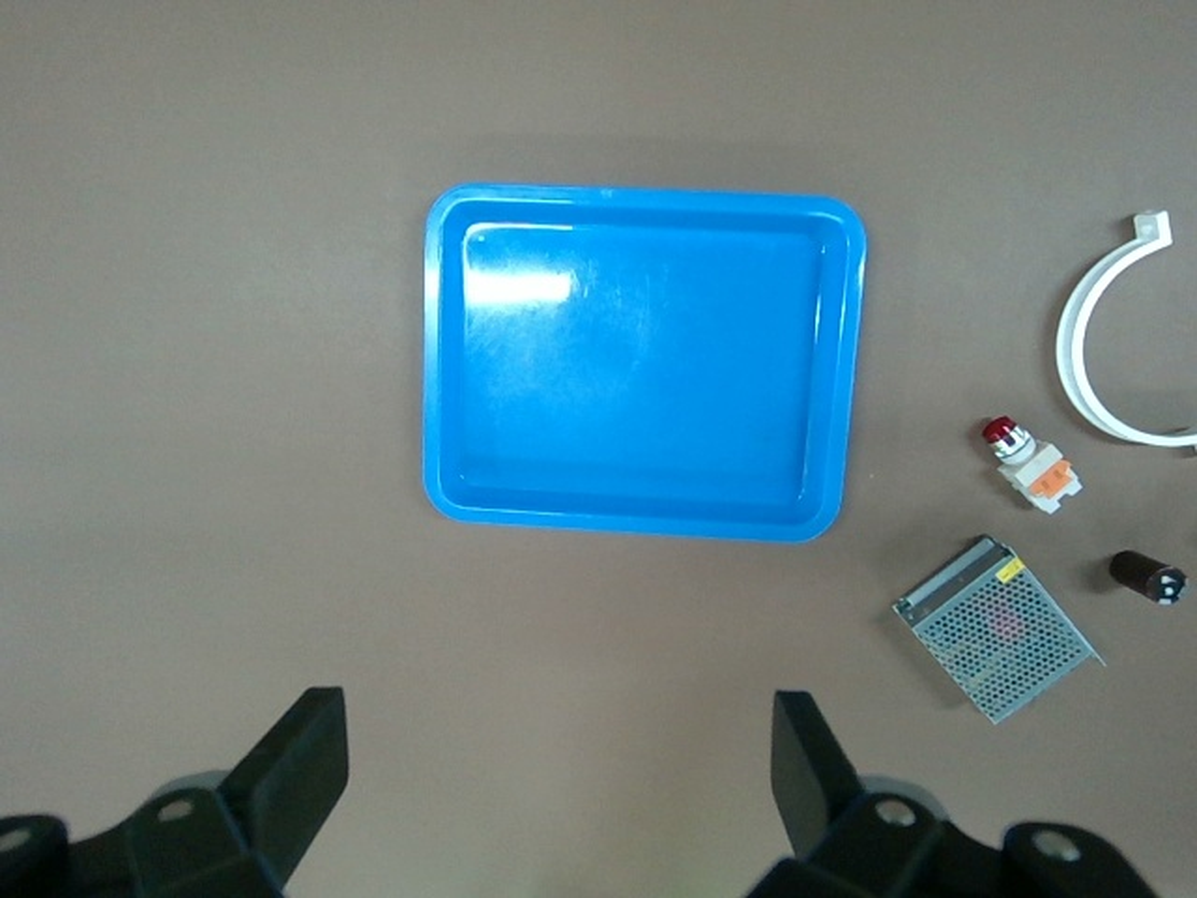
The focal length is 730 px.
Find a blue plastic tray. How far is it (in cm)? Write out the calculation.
Pixel: (642, 350)
Edge pixels: (426, 348), (853, 371)
Size in pixels = sqrt((853 - 426)**2 + (371 - 348)**2) = 428 px
Physical size ~ 33.4 cm
Distance = focal length * physical size / size in pixels = 730 * 33.4 / 428 = 57.0 cm
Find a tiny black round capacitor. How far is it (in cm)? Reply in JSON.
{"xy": [1145, 575], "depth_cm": 55.1}
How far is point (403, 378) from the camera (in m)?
0.600
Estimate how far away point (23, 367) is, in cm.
61.5
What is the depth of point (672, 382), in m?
0.589
